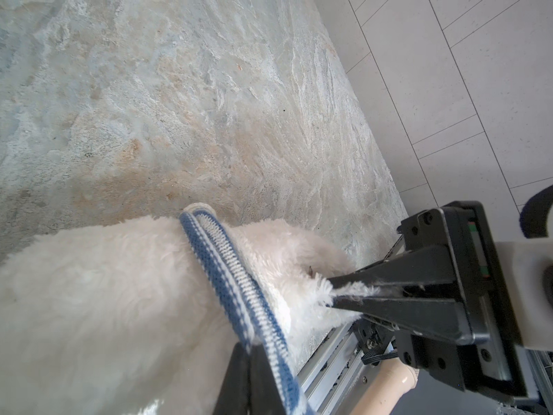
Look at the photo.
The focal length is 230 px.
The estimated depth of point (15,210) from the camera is 16.3 centimeters.
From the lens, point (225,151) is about 31.5 centimeters away.
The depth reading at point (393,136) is 65.4 centimeters.
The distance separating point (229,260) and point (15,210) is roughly 19.6 centimeters.
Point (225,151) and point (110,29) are 18.1 centimeters apart.
